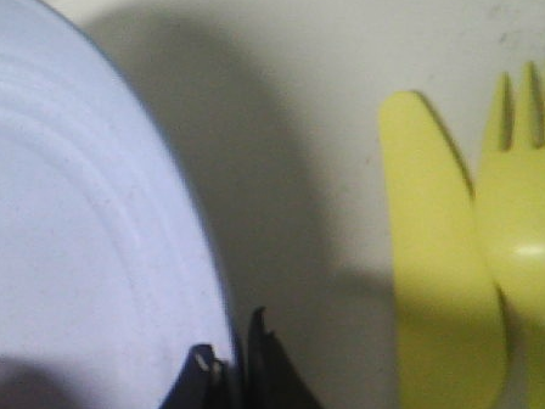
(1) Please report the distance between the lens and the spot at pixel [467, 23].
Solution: 146 mm.
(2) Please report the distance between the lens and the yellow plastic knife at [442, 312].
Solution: 128 mm.
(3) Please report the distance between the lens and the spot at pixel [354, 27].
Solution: 164 mm.
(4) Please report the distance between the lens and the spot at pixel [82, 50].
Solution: 136 mm.
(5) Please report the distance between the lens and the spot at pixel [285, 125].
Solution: 167 mm.
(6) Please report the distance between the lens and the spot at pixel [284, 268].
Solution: 156 mm.
